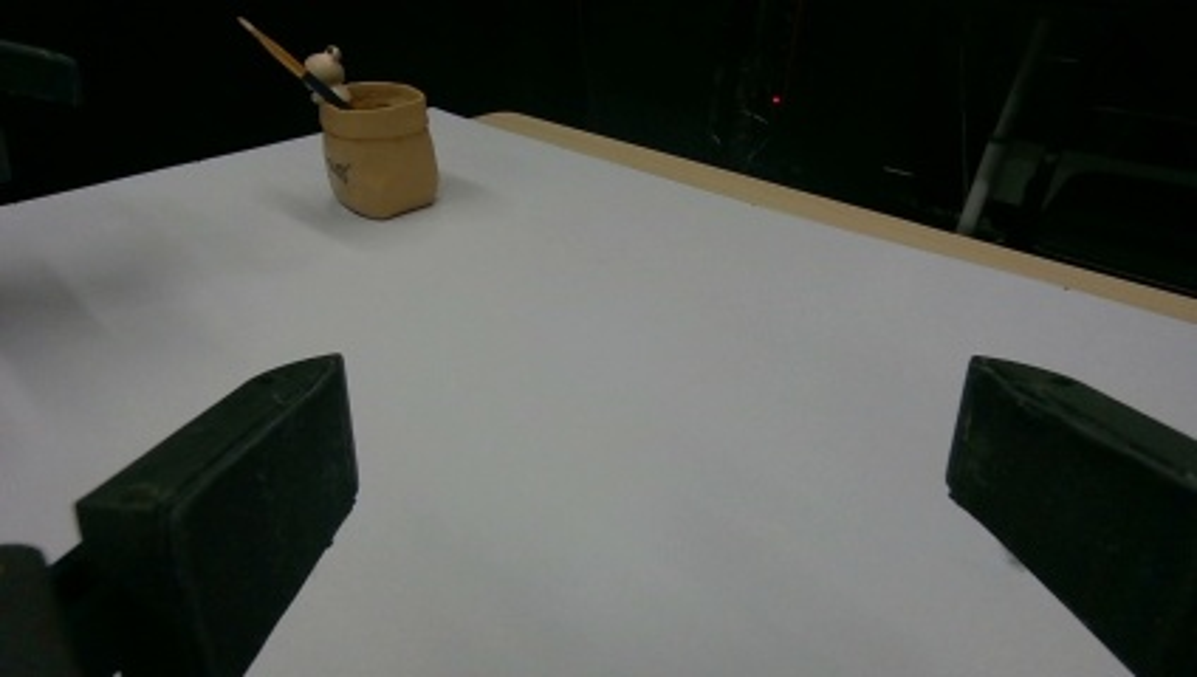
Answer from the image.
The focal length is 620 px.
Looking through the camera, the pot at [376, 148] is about 0.40m away.
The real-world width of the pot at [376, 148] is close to 0.07m.
